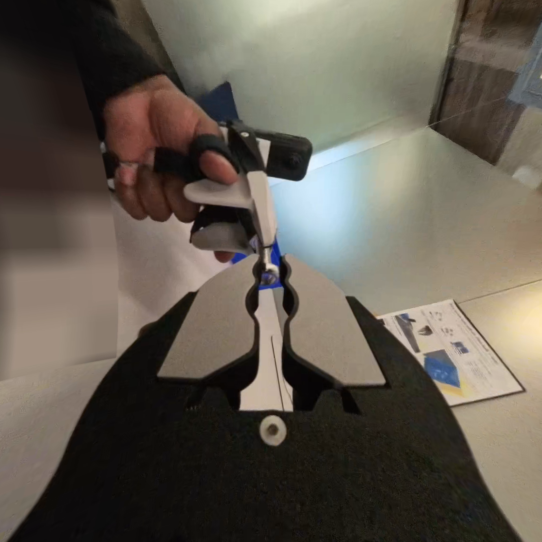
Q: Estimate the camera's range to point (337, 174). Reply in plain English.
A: The z-distance from the camera to point (337, 174) is 1.34 m.
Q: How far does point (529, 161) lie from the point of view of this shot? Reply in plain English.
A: The depth at point (529, 161) is 1.55 m.
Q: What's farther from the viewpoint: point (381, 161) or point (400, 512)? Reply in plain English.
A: Between point (400, 512) and point (381, 161), the one that lies farther from the camera is point (381, 161).
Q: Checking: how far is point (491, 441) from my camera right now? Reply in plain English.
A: The estimated depth of point (491, 441) from the camera is 0.56 m.
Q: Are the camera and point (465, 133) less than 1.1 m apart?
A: No.
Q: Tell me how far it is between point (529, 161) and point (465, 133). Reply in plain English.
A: As the crow flies, point (529, 161) to point (465, 133) is 1.31 m.
